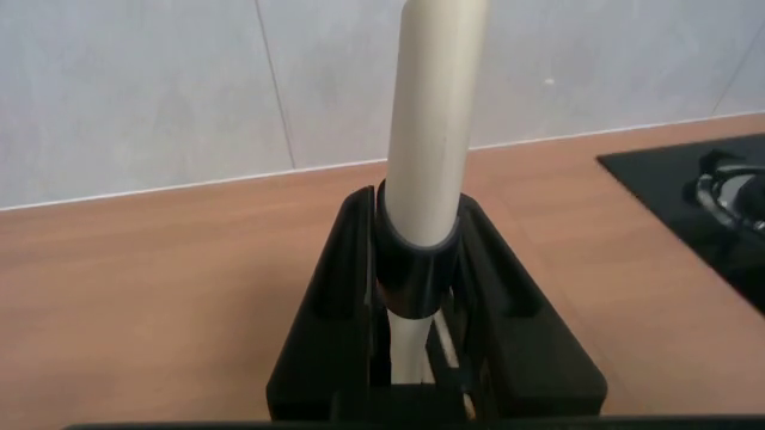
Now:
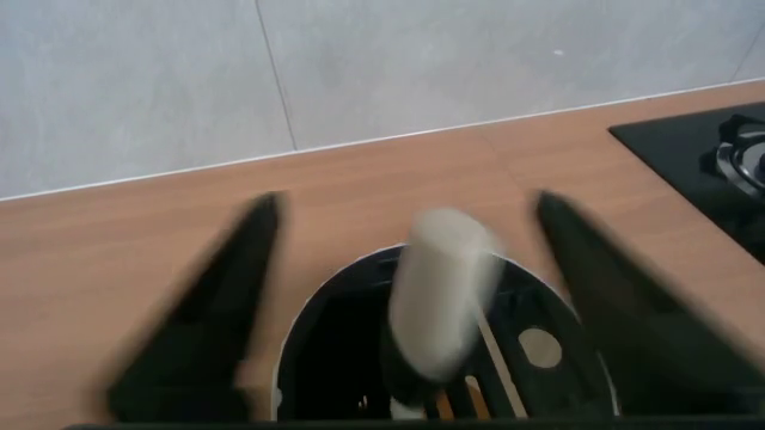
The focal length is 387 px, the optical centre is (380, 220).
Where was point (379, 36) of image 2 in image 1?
[379, 63]
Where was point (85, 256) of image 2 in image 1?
[83, 269]
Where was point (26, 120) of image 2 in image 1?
[30, 132]
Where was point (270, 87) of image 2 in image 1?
[272, 108]
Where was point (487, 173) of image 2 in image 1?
[480, 197]
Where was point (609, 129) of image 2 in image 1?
[596, 158]
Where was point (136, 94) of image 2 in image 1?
[141, 111]
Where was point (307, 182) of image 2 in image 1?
[305, 201]
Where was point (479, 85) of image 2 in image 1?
[474, 111]
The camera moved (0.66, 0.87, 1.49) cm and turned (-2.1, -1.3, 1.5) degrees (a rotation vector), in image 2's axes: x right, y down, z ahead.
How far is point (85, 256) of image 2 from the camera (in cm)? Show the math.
In image 1: (83, 269)
Lens distortion: small
Corrected for the turn = (83, 269) rotated by (2.1, 1.3, -1.5) degrees = (99, 261)
Disparity in x = 99 - 85 = 14 px
Pixels from centre = 99 - 380 = -281 px
Depth = (focal length * move right - pixels from centre * move ahead) / disparity = (387 * 0.66 - (-281) * 1.49) / 14 = (255.42 - (-418.69)) / 14 = 674.11 / 14 = 48.2 cm
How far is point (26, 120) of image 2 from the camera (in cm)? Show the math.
In image 1: (30, 132)
Lens distortion: small
Corrected for the turn = (30, 132) rotated by (2.1, 1.3, -1.5) degrees = (40, 128)
Disparity in x = 40 - 26 = 14 px
Pixels from centre = 40 - 380 = -340 px
Depth = (focal length * move right - pixels from centre * move ahead) / disparity = (387 * 0.66 - (-340) * 1.49) / 14 = (255.42 - (-506.6)) / 14 = 762.02 / 14 = 54.4 cm
